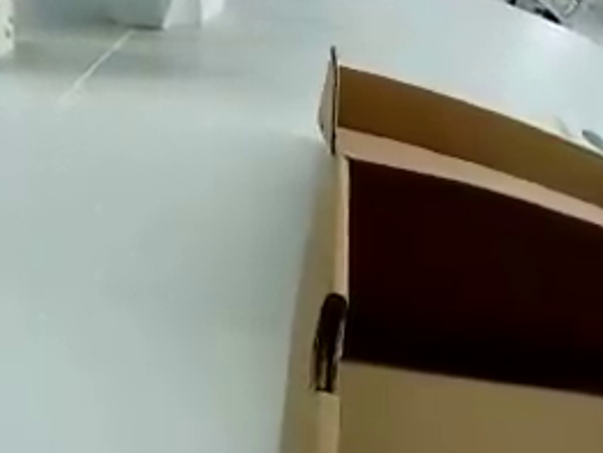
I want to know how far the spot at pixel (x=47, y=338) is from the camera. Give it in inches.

7.7 in

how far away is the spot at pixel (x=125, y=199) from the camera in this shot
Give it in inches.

10.5 in

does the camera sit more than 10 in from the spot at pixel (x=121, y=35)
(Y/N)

Y

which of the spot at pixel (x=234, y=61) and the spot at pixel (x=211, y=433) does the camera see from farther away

The spot at pixel (x=234, y=61)

